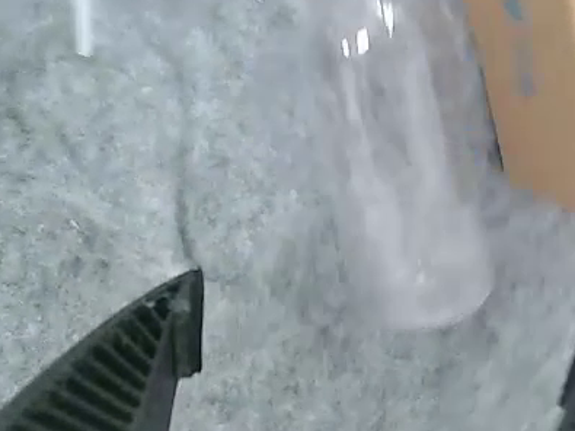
Question: Estimate, in the real 3D scene, the distance from point x=189, y=430 to point x=233, y=155.
Answer: Approx. 9.6 centimeters.

Question: Judging from the image, how far is point x=431, y=120 from point x=121, y=427?
Answer: Approx. 16.5 centimeters.

Question: Depth reading at point x=189, y=430?
Answer: Approx. 22.7 centimeters.

Question: how far away is point x=165, y=130 from point x=553, y=354
Answer: Approx. 17.8 centimeters.

Question: Is point x=233, y=155 more than 8.7 centimeters from where the picture was taken?
Answer: Yes.

Question: Point x=121, y=427 is less than 4 centimeters from camera, true?
Answer: No.

Question: I'd like the distance from the camera to point x=553, y=354.
Answer: Approx. 26.9 centimeters.

Question: Need depth of point x=165, y=130 from the camera.
Answer: Approx. 20.4 centimeters.

